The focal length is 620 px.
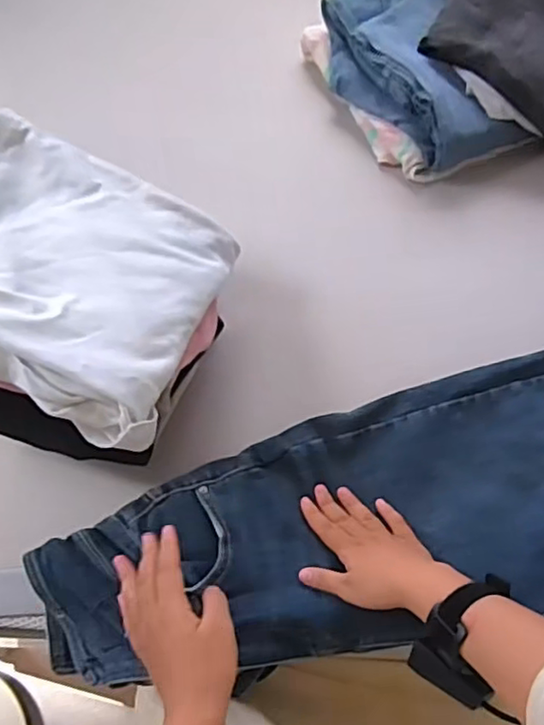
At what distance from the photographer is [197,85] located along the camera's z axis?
3.202 feet

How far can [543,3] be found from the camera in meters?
0.781

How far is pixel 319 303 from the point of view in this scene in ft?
2.375

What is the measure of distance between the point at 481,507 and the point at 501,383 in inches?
5.31

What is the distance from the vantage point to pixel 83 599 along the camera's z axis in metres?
0.565

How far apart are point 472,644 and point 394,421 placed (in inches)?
10.86

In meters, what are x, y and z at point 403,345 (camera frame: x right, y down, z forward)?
(0.160, -0.013, 0.735)

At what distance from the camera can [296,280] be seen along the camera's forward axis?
0.722 meters

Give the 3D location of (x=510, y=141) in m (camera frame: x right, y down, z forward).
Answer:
(0.300, -0.256, 0.803)

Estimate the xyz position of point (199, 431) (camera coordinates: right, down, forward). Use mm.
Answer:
(-72, 85, 707)

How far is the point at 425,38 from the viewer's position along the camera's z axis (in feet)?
2.642

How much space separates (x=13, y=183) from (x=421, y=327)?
41.0 centimetres

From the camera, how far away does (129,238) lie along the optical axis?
0.624 metres

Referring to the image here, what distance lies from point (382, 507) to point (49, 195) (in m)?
0.405

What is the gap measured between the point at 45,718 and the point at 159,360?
0.806 m

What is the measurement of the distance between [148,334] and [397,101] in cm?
44.3

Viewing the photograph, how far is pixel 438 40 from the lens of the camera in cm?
79.5

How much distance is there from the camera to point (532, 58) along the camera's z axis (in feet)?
2.480
